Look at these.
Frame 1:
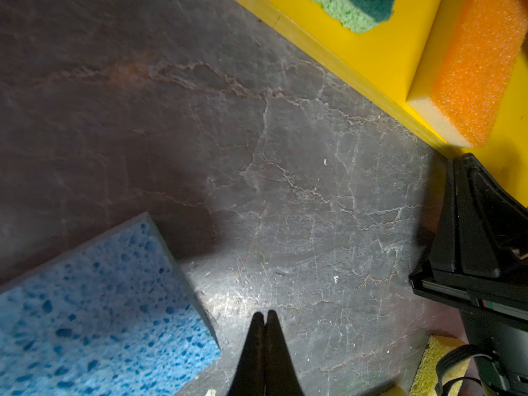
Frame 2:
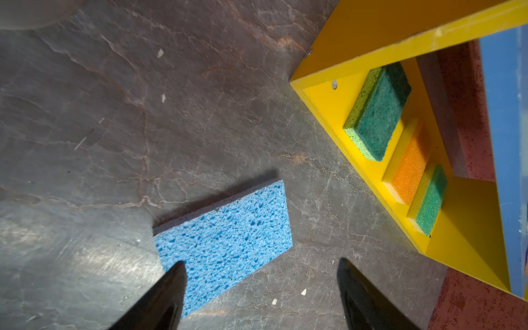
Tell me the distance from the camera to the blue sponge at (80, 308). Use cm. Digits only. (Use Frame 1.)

8.3

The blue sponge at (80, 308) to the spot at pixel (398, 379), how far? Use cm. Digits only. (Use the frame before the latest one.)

28.0

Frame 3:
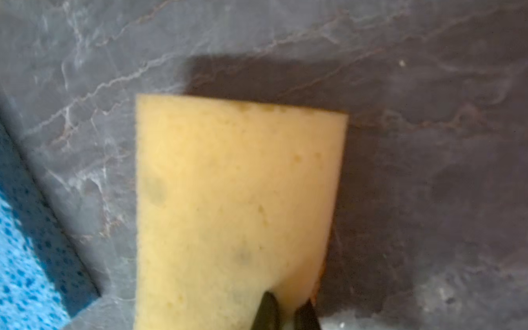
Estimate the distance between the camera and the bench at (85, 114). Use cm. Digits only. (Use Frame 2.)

11.8

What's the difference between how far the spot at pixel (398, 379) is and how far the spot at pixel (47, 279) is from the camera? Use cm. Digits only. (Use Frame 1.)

14.8

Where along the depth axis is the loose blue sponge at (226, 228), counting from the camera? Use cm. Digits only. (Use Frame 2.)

16.3

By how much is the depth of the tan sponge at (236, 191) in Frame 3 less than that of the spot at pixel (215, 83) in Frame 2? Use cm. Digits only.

7.2

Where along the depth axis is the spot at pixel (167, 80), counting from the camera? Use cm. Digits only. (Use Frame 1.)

9.6

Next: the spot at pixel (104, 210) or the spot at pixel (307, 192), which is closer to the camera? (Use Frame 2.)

spot at pixel (104, 210)

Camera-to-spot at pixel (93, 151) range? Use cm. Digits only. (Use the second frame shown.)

12.2

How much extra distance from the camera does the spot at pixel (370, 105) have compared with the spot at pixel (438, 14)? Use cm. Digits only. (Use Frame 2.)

12.3

